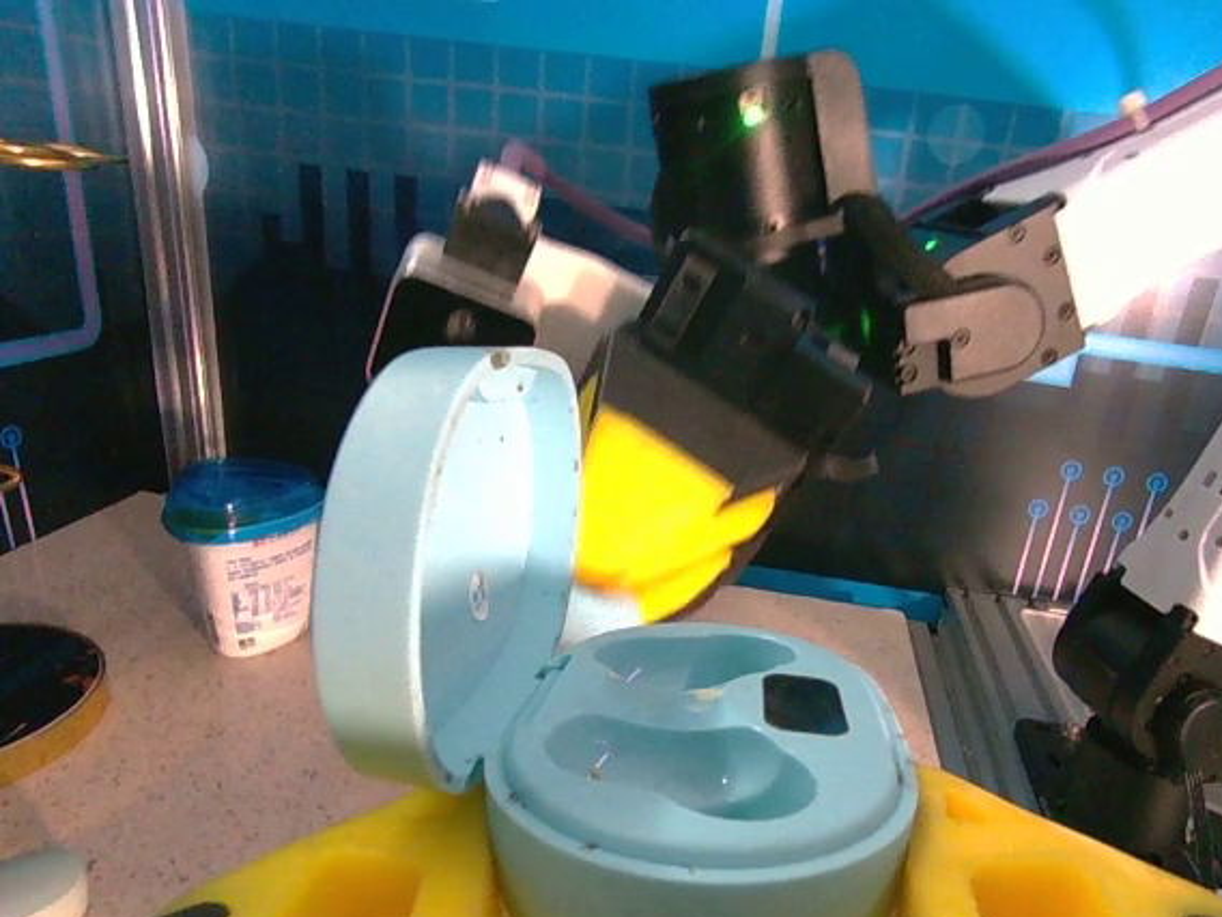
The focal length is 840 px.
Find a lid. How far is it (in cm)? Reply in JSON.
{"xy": [414, 698], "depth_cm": 6.2}
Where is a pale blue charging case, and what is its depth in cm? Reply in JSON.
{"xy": [700, 784], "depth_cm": 7.5}
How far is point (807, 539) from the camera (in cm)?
77.1
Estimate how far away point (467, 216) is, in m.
0.23
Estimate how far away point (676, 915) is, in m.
0.06
